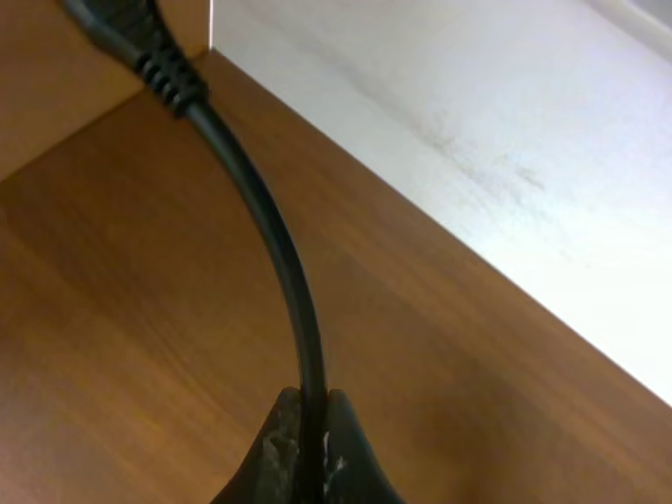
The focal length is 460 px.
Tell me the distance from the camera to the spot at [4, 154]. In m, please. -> 0.540
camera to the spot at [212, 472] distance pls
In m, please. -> 0.488
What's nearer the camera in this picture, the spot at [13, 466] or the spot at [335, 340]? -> spot at [13, 466]
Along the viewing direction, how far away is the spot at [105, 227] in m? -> 0.573
